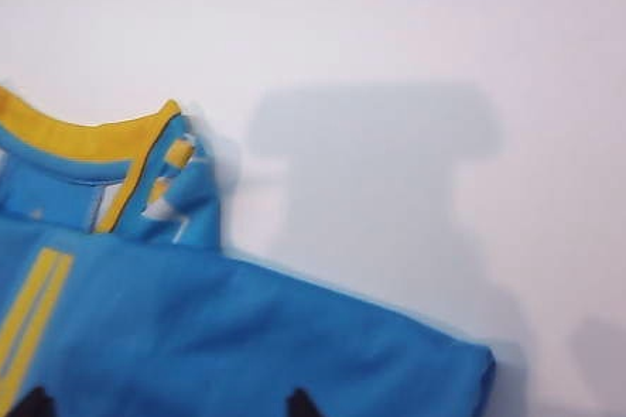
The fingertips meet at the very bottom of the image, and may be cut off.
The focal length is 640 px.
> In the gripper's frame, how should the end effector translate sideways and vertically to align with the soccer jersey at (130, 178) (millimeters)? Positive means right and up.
-38, -64
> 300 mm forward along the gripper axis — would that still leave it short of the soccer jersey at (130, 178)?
nope
